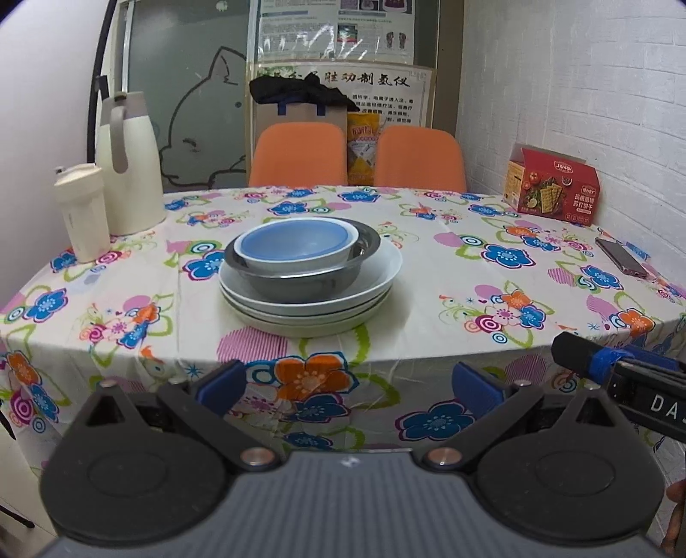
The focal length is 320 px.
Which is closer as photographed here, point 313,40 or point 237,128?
point 313,40

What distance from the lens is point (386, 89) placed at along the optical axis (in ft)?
4.547

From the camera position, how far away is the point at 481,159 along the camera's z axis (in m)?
1.262

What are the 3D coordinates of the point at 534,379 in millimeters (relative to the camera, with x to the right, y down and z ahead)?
(189, 98, 287)

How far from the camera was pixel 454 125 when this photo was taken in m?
1.500

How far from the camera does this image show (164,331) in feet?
0.857

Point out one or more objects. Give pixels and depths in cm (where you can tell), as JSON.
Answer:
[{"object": "phone", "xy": [619, 262], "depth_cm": 44.0}, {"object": "cream jug", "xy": [126, 167], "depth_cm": 39.3}, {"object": "steel bowl", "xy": [300, 281], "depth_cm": 24.1}, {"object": "cream tumbler", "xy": [81, 212]}, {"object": "red cracker box", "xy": [551, 189], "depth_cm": 62.4}]

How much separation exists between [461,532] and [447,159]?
4.211 ft

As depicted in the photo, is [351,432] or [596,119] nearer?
[351,432]

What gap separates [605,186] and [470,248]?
0.518 meters

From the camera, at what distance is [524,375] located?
28.4 centimetres

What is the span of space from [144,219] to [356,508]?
594mm

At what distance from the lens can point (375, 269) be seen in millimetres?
299

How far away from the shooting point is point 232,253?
0.270 m

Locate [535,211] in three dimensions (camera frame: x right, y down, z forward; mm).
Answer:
(432, -176, 659)

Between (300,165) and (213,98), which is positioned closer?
(300,165)

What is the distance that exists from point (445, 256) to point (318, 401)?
0.883 feet

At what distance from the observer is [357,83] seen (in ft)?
4.487
